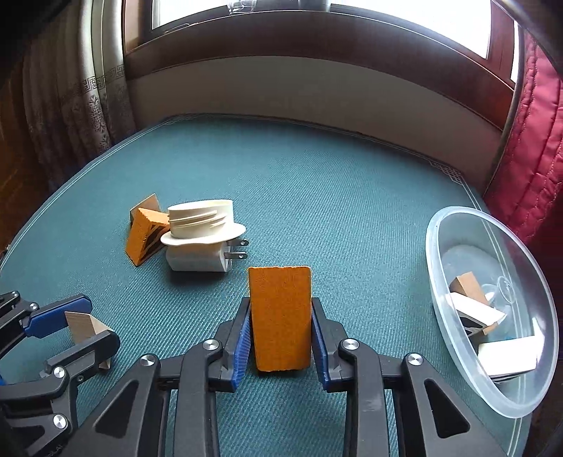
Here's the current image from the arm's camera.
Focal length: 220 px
Would the centre of the photo get closer to the brown wooden block near x=466, y=287 if the brown wooden block near x=466, y=287 were nudged slightly leftward? Yes
If a pointer landed on the white plug adapter when it was meant for the brown wooden block near x=466, y=287, which direction would correct it, left or right? Right
If the arm picks up objects in order from the right of the image to the left, which does it grab first, the orange wedge near x=280, y=316 or the pale wooden wedge near x=146, y=205? The orange wedge
If objects were handed over in order from the top of the image to the bottom, which of the brown wooden block near x=466, y=287 or the pale wooden wedge near x=146, y=205 would be handed over last? The brown wooden block
